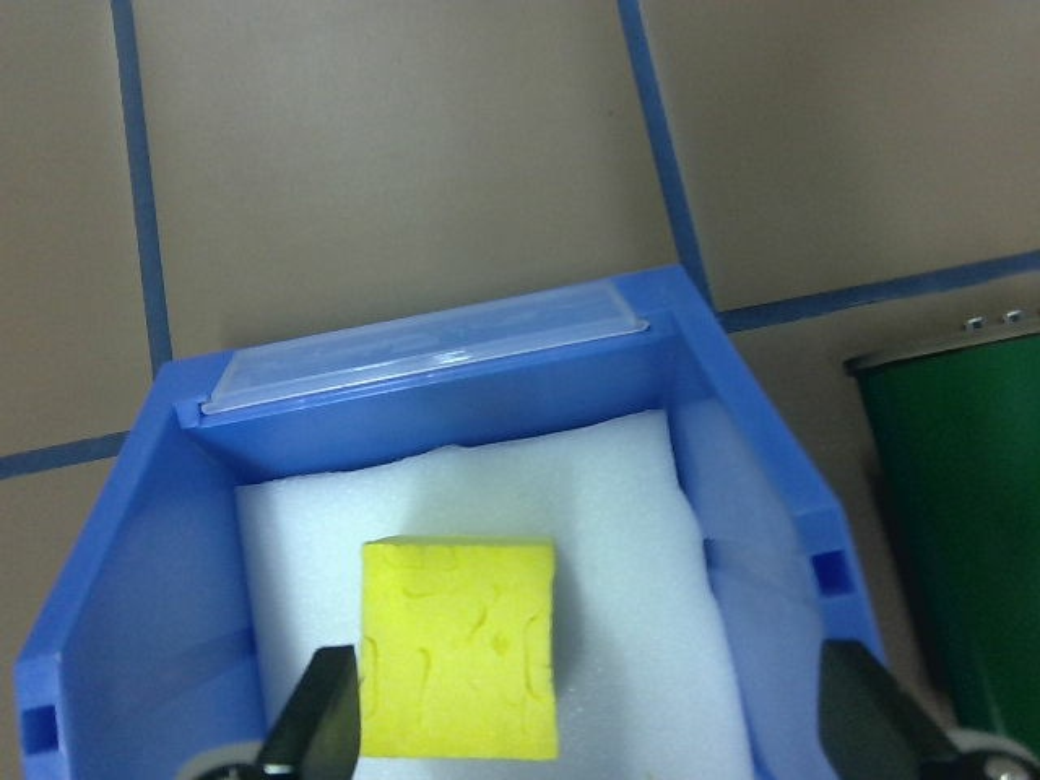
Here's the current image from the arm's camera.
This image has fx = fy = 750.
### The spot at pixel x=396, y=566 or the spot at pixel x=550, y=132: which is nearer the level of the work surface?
spot at pixel x=550, y=132

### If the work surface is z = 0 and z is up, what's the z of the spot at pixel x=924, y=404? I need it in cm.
7.0

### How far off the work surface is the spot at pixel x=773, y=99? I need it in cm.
0.0

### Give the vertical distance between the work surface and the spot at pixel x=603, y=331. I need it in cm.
6.7

